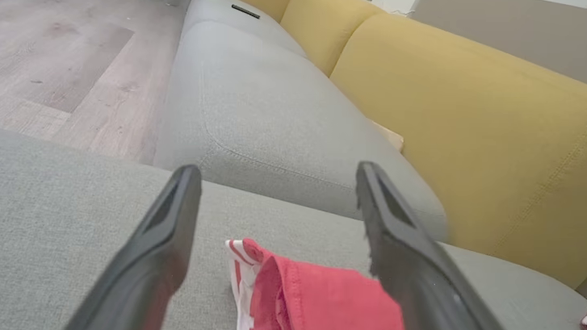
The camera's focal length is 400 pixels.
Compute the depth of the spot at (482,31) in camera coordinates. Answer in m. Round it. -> Close to 1.43 metres.
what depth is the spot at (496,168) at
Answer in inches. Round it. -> I'd say 32 inches.
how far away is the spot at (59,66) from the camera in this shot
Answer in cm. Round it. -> 137 centimetres, roughly.
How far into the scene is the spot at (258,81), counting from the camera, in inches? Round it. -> Looks like 37 inches.
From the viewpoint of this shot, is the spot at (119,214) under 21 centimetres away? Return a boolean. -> False
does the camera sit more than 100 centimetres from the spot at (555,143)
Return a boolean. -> False
